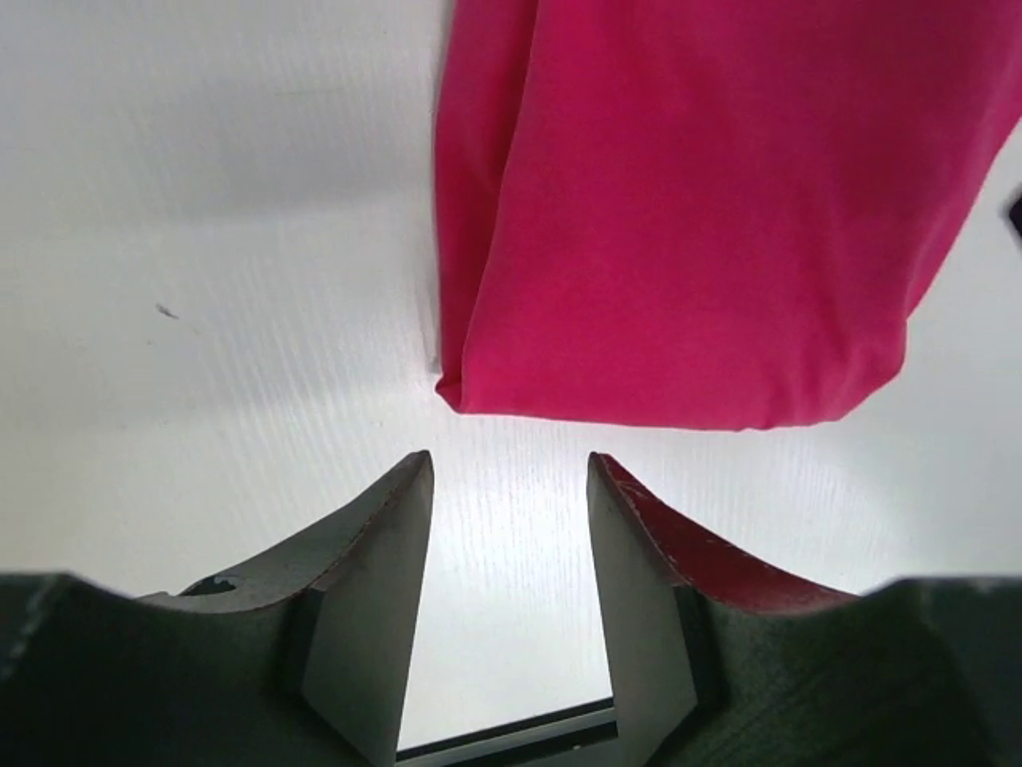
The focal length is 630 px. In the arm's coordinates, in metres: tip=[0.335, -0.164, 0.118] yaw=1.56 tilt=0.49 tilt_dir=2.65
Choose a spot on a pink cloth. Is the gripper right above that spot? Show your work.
Pink cloth: pixel (705, 200)
Going straight down, the gripper lands at: (464, 358)
Offset right in the picture ≈ 0.075 m
Offset up in the picture ≈ 0.050 m
Picture right, in the arm's axes = (cos(yaw), sin(yaw)) = (cos(1.56), sin(1.56)) = (0.011, 1.000)
Picture up, in the arm's axes = (-sin(yaw), cos(yaw)) = (-1.000, 0.011)
Move = offset right × picture right + offset up × picture up = 0.075 × (0.011, 1.000) + 0.050 × (-1.000, 0.011) = (-0.049, 0.076) m
Target = tip + move = (0.335, -0.164) + (-0.049, 0.076) = (0.286, -0.088) m
Distance to move = √((-0.049)² + 0.076²) = 0.090 m
Lined up (within 0.02 m)? 0.090 ≥ 0.02, so no
